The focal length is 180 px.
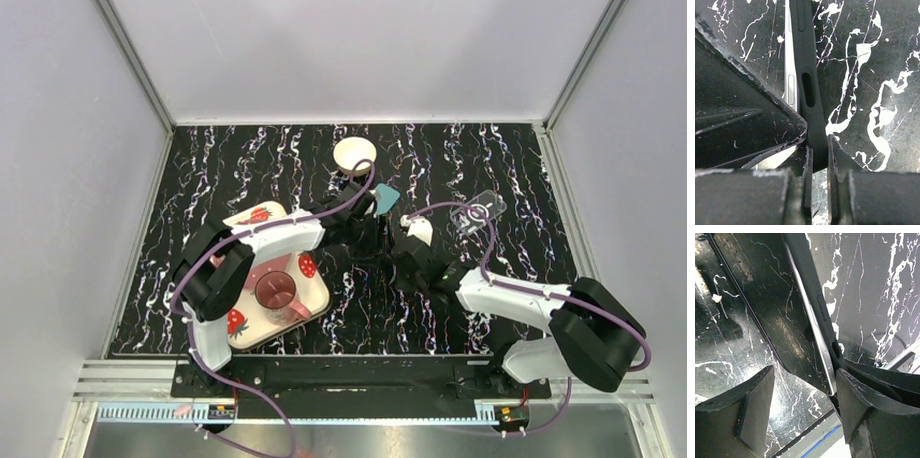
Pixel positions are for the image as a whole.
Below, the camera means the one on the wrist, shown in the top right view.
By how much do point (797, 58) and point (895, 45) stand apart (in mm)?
103

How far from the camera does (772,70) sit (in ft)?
0.607

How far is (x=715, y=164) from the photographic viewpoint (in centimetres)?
7.6

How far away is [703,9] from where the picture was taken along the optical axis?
19.5 cm

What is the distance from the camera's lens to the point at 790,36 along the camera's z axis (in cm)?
10.4

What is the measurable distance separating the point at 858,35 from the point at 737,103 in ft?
0.435

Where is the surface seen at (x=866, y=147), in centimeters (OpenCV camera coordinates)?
(5.7, 3.4, 17.2)

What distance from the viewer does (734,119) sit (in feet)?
0.242

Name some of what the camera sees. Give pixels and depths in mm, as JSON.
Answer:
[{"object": "black phone case", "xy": [811, 89], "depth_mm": 105}]

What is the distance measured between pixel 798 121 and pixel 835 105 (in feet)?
0.276

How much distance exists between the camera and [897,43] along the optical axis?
15.5 centimetres

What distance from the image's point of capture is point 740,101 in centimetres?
7.3

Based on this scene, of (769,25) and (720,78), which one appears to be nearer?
(720,78)

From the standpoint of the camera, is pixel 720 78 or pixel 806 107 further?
pixel 806 107

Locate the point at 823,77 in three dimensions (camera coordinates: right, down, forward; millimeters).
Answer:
(15, -33, 174)

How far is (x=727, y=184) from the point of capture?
34 millimetres

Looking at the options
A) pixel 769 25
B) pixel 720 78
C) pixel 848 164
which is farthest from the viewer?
pixel 769 25

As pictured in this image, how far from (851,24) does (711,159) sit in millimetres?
153
